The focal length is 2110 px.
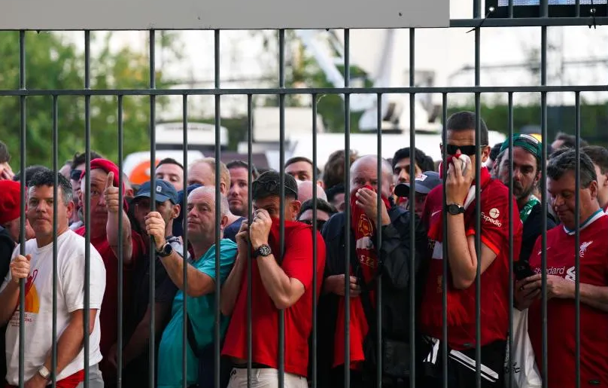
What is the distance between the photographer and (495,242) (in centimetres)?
1025

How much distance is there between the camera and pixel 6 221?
1282 cm

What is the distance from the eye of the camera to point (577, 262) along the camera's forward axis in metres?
9.68

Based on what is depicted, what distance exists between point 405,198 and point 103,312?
2581mm

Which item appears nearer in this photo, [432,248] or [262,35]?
[432,248]

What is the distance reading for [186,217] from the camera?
9.64 meters

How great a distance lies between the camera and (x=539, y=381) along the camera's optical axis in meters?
10.4

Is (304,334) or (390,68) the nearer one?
(304,334)

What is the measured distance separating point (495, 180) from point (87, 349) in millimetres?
2253

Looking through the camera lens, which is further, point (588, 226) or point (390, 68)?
point (390, 68)

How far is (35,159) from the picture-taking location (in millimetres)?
67873

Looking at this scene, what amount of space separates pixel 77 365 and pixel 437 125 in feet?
89.8

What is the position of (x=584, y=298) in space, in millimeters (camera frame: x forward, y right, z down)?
(10330, 1368, 511)

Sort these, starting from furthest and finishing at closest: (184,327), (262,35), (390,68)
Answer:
(262,35) → (390,68) → (184,327)

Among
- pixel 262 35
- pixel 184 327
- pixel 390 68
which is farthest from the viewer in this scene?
pixel 262 35

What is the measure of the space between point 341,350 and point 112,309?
195cm

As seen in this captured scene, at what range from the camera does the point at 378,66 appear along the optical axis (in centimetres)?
3396

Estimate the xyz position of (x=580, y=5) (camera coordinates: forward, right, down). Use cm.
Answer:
(991, 129, -88)

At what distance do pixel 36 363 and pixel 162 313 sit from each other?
1053 millimetres

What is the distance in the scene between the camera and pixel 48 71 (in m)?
70.8

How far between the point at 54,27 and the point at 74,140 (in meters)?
58.7

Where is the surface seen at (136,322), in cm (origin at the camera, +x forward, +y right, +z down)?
(1187, -94, 72)

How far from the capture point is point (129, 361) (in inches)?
465
